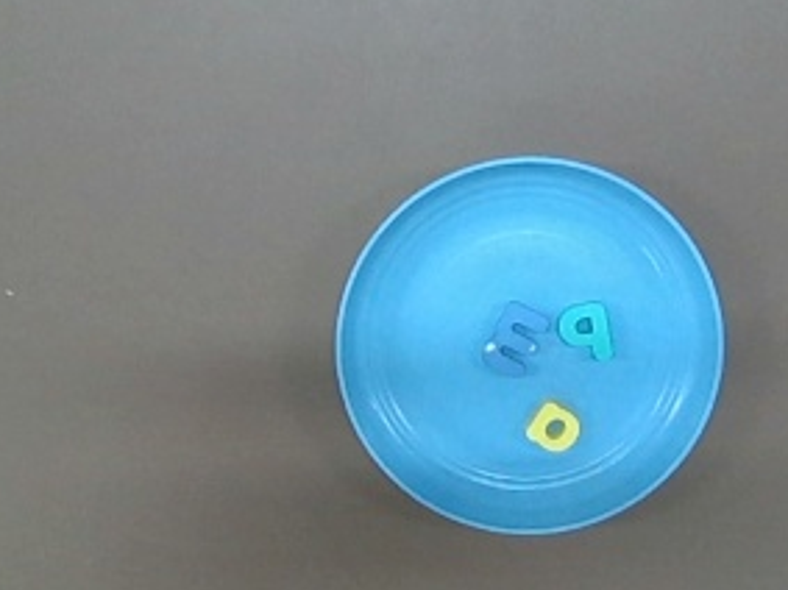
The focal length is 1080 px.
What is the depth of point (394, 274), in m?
0.562
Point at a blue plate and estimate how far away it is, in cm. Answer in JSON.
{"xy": [527, 310], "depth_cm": 56.6}
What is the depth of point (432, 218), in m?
0.556
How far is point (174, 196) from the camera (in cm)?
57.3
